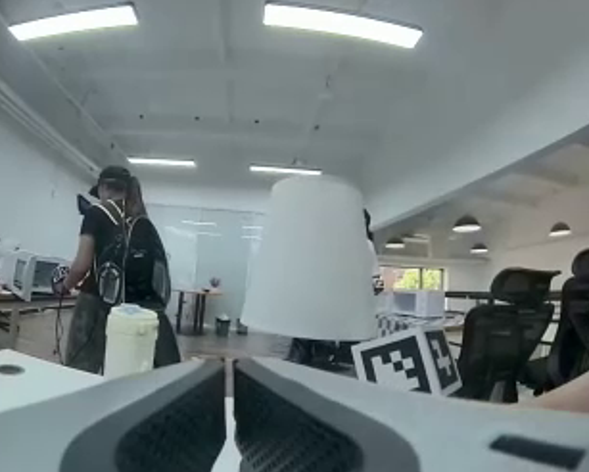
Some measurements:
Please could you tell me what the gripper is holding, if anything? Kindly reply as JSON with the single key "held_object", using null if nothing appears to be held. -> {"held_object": null}
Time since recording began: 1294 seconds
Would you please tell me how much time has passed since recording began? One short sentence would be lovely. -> It has been 1294 seconds since recording began.
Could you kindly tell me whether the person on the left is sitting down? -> No, the person on the left is standing.
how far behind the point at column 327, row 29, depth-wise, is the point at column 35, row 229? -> ~1.47 metres
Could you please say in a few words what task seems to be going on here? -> Possibly tabletop object handling
